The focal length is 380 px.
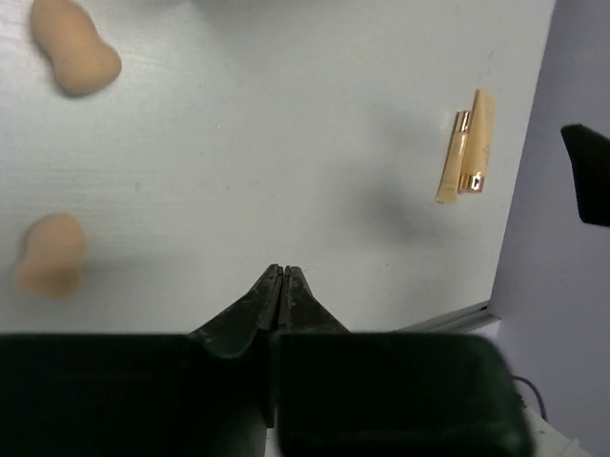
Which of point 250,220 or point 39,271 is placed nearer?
point 39,271

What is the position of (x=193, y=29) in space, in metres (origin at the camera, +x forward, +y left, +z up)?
(0.281, 0.079, 0.153)

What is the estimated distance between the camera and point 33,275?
9.39 inches

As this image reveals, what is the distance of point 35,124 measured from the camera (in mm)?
237

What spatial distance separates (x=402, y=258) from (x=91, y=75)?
416 millimetres

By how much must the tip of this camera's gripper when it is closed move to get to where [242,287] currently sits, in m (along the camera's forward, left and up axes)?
(0.215, 0.048, -0.037)

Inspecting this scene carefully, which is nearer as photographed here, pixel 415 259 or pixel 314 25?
pixel 314 25

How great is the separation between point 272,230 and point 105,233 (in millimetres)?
150

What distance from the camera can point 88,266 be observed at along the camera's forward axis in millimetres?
276

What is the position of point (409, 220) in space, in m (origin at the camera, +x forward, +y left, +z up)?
(0.502, -0.150, 0.016)

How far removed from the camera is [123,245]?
0.29m

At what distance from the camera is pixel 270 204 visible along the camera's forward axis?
0.36 meters

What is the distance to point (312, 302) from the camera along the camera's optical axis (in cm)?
10.3

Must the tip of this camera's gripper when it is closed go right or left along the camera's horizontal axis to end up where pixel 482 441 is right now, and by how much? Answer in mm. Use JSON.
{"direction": "right", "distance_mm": 19}

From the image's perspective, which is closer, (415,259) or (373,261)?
(373,261)

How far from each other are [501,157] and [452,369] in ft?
2.24

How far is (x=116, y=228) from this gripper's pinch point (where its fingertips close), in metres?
0.19

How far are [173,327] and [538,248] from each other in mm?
669

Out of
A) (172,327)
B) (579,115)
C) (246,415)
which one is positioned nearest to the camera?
(246,415)

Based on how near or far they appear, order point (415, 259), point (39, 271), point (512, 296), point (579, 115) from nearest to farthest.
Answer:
point (39, 271)
point (415, 259)
point (579, 115)
point (512, 296)

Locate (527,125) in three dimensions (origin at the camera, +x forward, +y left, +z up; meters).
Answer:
(0.644, -0.399, 0.186)

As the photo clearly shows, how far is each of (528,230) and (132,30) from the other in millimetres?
724

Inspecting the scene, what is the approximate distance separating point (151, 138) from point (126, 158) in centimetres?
2.4

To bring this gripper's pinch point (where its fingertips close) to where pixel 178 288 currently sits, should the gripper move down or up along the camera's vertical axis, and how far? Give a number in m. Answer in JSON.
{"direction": "down", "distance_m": 0.033}

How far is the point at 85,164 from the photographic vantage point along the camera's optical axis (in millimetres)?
259

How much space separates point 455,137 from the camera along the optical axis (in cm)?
51.2

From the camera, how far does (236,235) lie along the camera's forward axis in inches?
13.64
